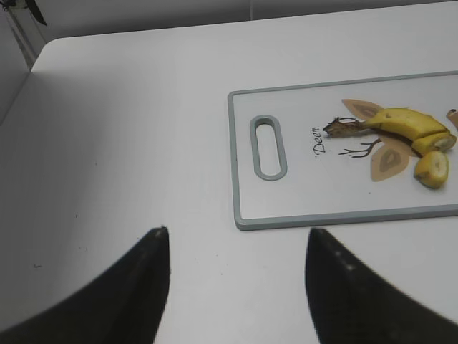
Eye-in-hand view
Do you know how wide the pale grey handle is? Use a full sentence. -> To fit around the pale grey handle, the fingers should spread 4.0 cm.
Depth of the board from the viewer? Use a full sentence. -> Judging by eye, the board is 40.5 cm from the camera.
What distance separates the banana at pixel (x=431, y=168) from the camera? Use a full sentence. -> Judging by eye, the banana at pixel (x=431, y=168) is 38.6 cm from the camera.
